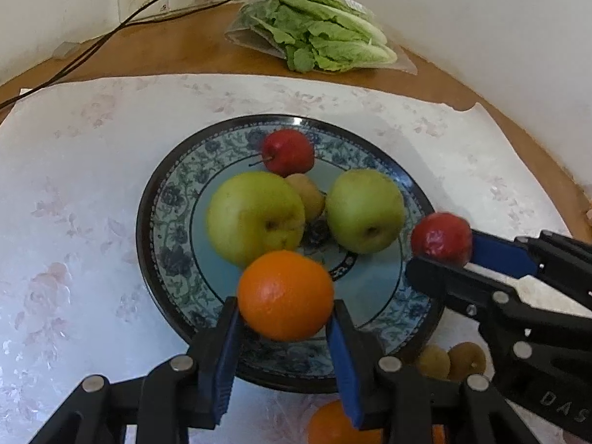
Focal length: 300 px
(1) Hey, how wide's the orange at (286, 295), in cm?
Solution: 3.6 cm
(2) Which is nearer to us in this shot, the orange at (286, 295) or the plate at (158, 209)?
Solution: the orange
